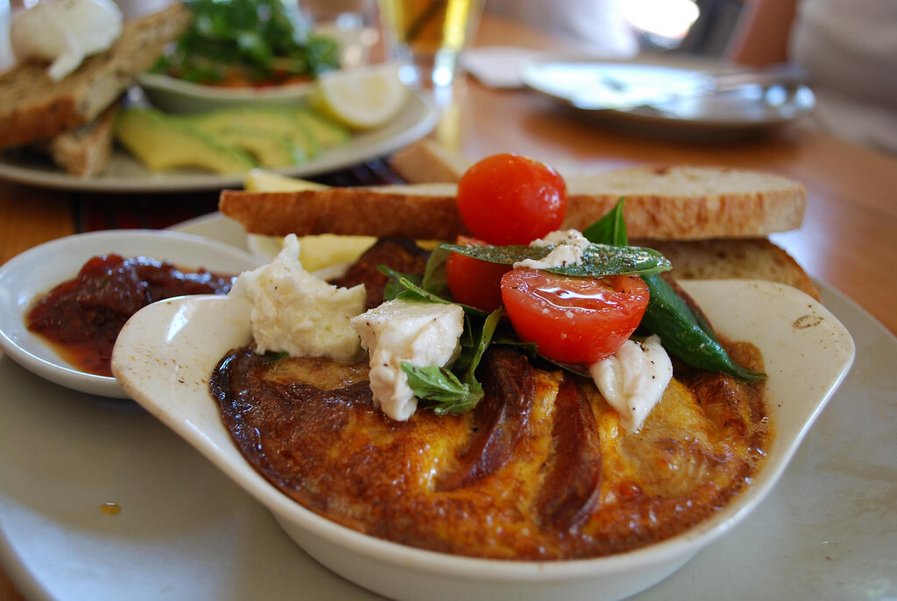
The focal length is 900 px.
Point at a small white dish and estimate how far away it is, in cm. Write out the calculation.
Position in the image: (215, 96)
Endpoints: (144, 90), (313, 90)
Apparent size = 313 - 144 = 169 px
Actual size ≈ 9.7 cm
Distance from the camera = focal length * actual size / apparent size = 900 * 9.7 / 169 = 51.7 cm
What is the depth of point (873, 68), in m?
0.650
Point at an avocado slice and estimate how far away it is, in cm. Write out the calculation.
Position in the image: (176, 144)
Endpoints: (115, 124), (255, 166)
Apparent size = sqrt((255 - 115)^2 + (166 - 124)^2) = 146 px
Actual size ≈ 7.5 cm
Distance from the camera = focal length * actual size / apparent size = 900 * 7.5 / 146 = 46.2 cm
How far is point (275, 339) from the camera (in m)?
0.278
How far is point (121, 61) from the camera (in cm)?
46.1
